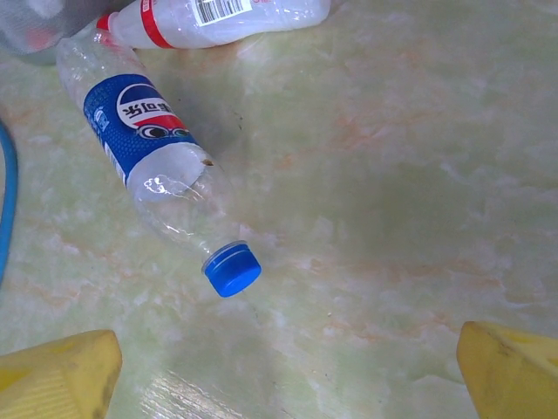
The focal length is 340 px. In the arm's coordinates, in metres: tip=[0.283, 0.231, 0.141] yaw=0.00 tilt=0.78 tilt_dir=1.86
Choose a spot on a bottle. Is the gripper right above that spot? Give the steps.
Bottle: pixel (180, 192)
Going straight down, the gripper lands at: (344, 327)
Gap right in the picture ≈ -0.085 m
Gap up in the picture ≈ 0.080 m
Picture right, in the arm's axes = (cos(yaw), sin(yaw)) = (cos(0.00), sin(0.00)) = (1.000, 0.000)
Picture up, in the arm's axes = (-sin(yaw), cos(yaw)) = (0.000, 1.000)
Move = gap right × picture right + gap up × picture up = -0.085 × (1.000, 0.000) + 0.080 × (0.000, 1.000) = (-0.085, 0.080) m
New position = tip + move = (0.283, 0.231) + (-0.085, 0.080) = (0.198, 0.311) m
Distance to move = √((-0.085)² + 0.080²) = 0.117 m
Lined up (within 0.02 m)? 0.117 ≥ 0.02, so no
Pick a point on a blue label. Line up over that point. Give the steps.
Blue label: pixel (131, 117)
Going straight down, the gripper lands at: (344, 327)
Gap right in the picture ≈ -0.120 m
Gap up in the picture ≈ 0.135 m
Picture right, in the arm's axes = (cos(yaw), sin(yaw)) = (cos(0.00), sin(0.00)) = (1.000, 0.000)
Picture up, in the arm's axes = (-sin(yaw), cos(yaw)) = (0.000, 1.000)
Move = gap right × picture right + gap up × picture up = -0.120 × (1.000, 0.000) + 0.135 × (0.000, 1.000) = (-0.120, 0.135) m
New position = tip + move = (0.283, 0.231) + (-0.120, 0.135) = (0.163, 0.366) m
Distance to move = √((-0.120)² + 0.135²) = 0.181 m
Lined up already (within 0.02 m)? 0.181 ≥ 0.02, so no
